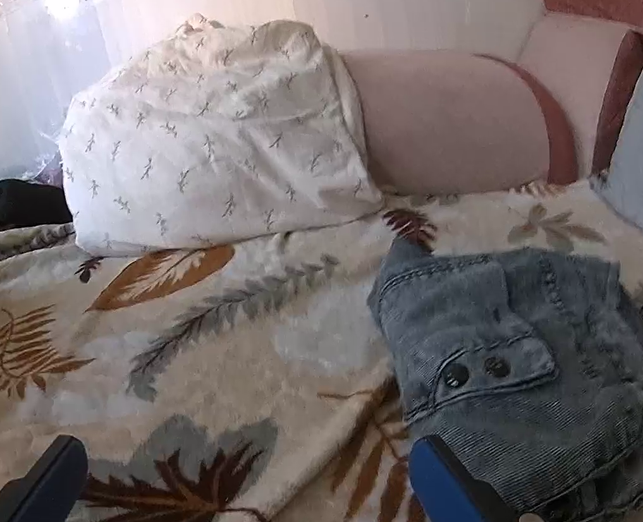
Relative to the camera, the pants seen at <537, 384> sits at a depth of 16.9 cm.
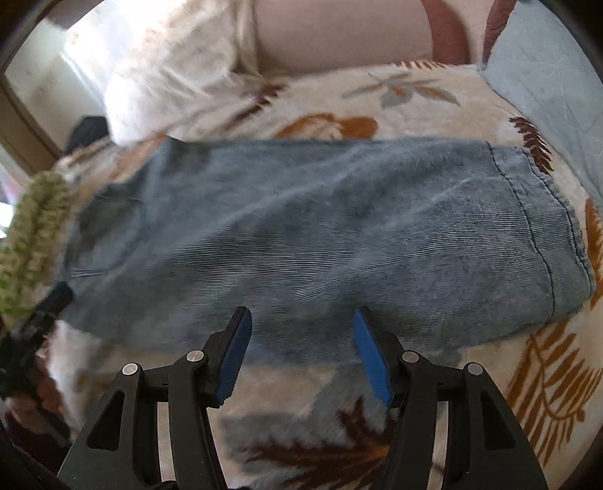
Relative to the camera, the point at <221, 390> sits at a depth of 6.6 cm.
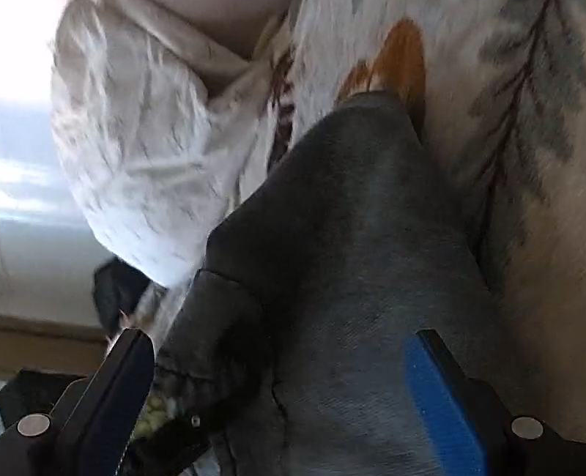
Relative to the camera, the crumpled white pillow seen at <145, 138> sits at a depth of 46.6 cm.
